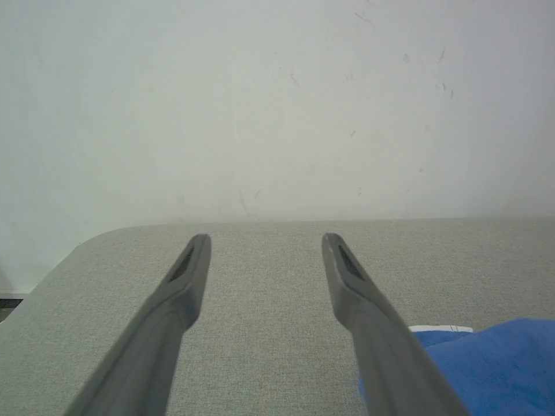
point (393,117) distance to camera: 55.6 centimeters
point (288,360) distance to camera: 26.8 centimeters
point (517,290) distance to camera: 32.2 centimeters
